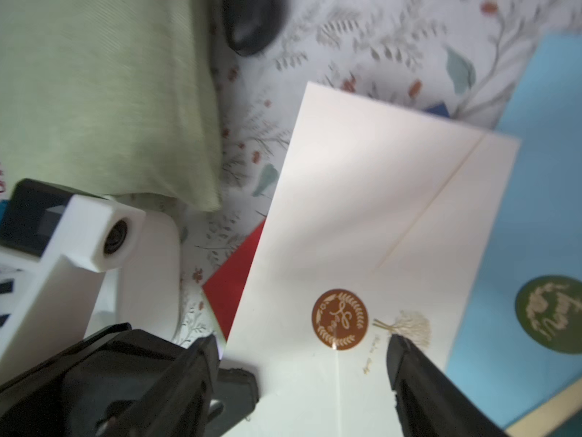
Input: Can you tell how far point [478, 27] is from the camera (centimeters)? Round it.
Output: 13 cm.
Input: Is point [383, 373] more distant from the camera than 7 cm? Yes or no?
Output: Yes.
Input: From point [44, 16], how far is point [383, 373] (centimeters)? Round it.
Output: 33 cm.
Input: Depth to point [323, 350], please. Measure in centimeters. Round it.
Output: 12 cm.
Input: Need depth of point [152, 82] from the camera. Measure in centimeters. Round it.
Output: 18 cm.
